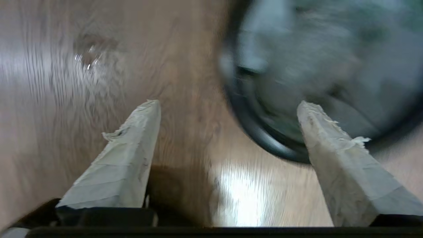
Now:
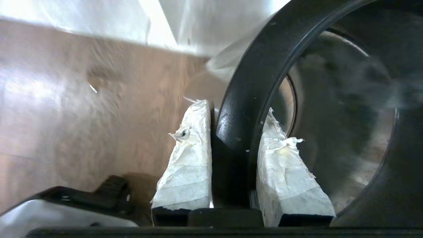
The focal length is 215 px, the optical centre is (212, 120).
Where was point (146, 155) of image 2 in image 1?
[163, 144]
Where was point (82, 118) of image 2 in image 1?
[79, 104]
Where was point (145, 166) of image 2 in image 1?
[163, 158]
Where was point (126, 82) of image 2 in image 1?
[122, 51]
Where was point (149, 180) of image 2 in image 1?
[170, 174]
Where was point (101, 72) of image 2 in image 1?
[89, 41]
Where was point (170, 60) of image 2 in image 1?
[177, 11]
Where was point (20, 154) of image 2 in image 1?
[23, 152]
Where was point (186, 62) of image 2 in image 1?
[201, 11]
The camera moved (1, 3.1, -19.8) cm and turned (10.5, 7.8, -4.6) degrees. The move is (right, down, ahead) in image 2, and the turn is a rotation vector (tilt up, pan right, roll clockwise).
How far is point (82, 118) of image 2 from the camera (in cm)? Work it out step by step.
Match in image 1: (79, 104)
Lens distortion: small
Without the rotation = (79, 104) rotated by (-10.5, -7.8, 4.6) degrees = (35, 131)
Shift in x = 35 − 82 = -47 px
Pixels from centre = 35 − 212 = -177 px
Depth = (focal length × move right − pixels from centre × move ahead) / shift = (215 × 1 − (-177) × (-19.8)) / (-47) = (215 − 3504.6) / (-47) = -3289.6 / (-47) = 70.0 cm
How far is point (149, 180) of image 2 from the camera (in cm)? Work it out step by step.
Match in image 1: (170, 174)
Lens distortion: small
Without the rotation = (170, 174) rotated by (-10.5, -7.8, 4.6) degrees = (128, 216)
Shift in y = 216 − 180 = 36 px
Pixels from centre = 216 − 120 = 96 px
Depth = (focal length × move down − pixels from centre × move ahead) / shift = (215 × 3.1 − 96 × (-19.8)) / 36 = (666.5 − (-1900.8)) / 36 = 2567.3 / 36 = 71.3 cm
